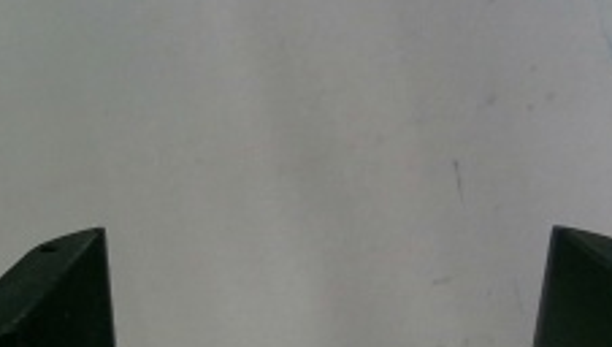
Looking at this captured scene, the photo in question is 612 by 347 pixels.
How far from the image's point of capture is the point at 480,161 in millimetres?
228

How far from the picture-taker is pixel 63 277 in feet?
0.26

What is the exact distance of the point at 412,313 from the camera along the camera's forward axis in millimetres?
228

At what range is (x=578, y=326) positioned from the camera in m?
0.10

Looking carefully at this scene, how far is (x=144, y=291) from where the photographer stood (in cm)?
22.5

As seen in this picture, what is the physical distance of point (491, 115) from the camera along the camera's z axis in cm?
22.8

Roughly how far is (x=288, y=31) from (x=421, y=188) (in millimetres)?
77

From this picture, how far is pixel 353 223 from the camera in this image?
22.7 centimetres

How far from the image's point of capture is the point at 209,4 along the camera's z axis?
0.23 metres

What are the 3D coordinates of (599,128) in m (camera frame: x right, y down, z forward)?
(0.110, -0.016, 0.229)

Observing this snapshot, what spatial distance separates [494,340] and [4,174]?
0.20 meters

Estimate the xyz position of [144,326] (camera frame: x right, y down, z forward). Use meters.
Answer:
(-0.064, 0.060, 0.225)

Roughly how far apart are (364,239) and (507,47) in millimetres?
89

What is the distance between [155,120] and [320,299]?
0.307 feet

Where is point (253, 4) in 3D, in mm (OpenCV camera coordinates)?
(-20, -63, 225)

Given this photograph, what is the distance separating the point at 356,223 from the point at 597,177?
9.2 centimetres

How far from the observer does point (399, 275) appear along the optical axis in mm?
227
